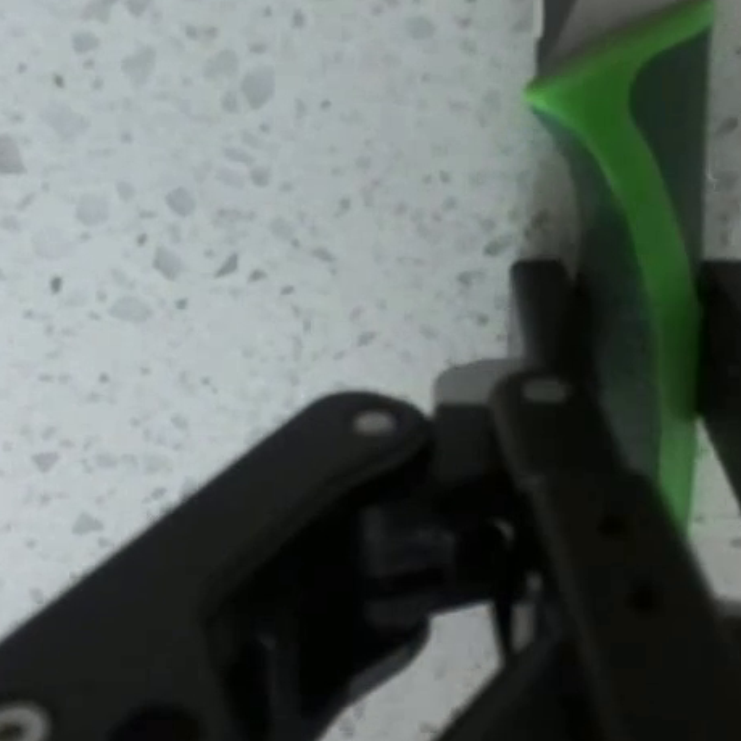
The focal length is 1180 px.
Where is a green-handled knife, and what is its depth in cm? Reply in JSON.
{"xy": [616, 94], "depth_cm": 14.6}
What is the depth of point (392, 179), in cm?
16.4
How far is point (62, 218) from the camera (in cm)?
15.9
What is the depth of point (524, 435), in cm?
12.0
